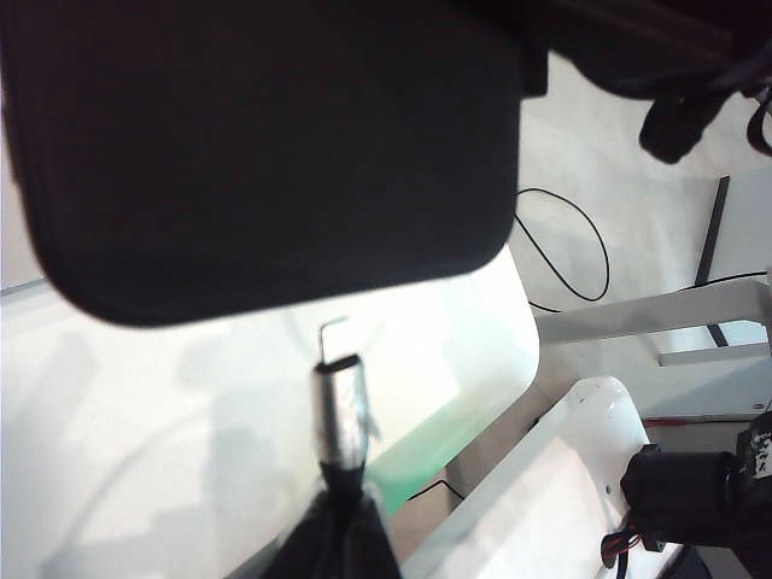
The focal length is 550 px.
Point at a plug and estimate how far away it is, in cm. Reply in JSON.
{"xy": [338, 385], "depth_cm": 9.6}
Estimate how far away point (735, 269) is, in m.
2.58
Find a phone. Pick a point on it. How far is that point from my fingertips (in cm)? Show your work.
Where the fingertips would meet: pixel (342, 510), depth ≈ 9.5 cm
Phone: pixel (261, 145), depth ≈ 7.6 cm
Forward = object depth − fingertip depth = 7.6 − 9.5 = -1.9 cm
Right of the fingertips ≈ -0.9 cm
Down from the fingertips ≈ -5.8 cm
Distance = √(forward² + right² + down²) = √((-1.9)² + (-0.9)² + (-5.8)²) = 6.2 cm
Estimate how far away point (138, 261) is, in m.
0.07
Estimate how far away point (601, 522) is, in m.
0.35
